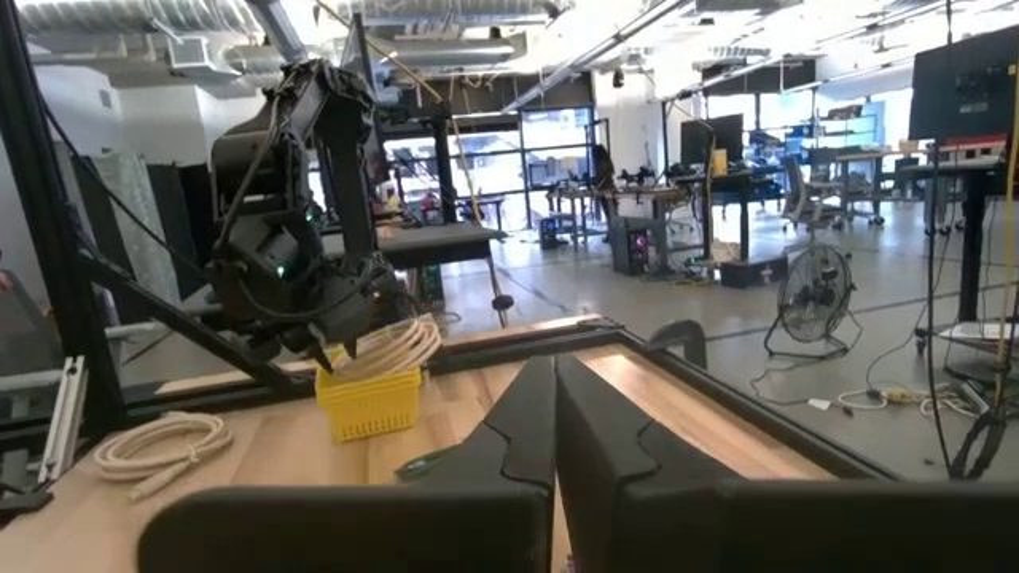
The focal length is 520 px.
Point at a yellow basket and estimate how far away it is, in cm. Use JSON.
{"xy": [370, 406], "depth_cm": 58.1}
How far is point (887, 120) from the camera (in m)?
4.905
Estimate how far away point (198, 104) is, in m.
4.907
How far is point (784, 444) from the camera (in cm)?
49.1
